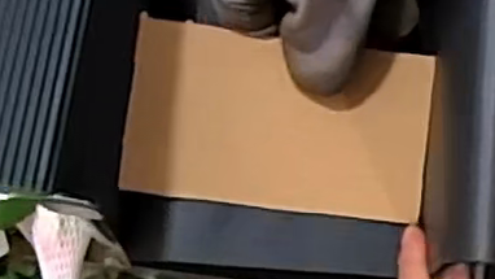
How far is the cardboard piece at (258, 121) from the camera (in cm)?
38.2
